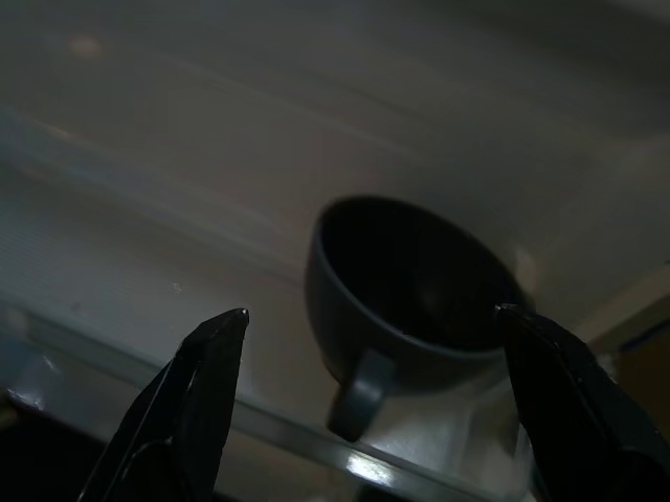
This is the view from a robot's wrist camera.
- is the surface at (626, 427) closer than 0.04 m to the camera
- no
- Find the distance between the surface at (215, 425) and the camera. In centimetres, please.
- Somewhere near 8.3 cm.
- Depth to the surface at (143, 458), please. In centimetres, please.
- Depth: 6.3 cm.
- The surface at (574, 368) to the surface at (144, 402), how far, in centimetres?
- It comes to 7.6 cm.
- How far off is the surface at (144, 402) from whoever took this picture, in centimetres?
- Maybe 7.2 cm.
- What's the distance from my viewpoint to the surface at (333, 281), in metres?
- 0.175 m from the camera.
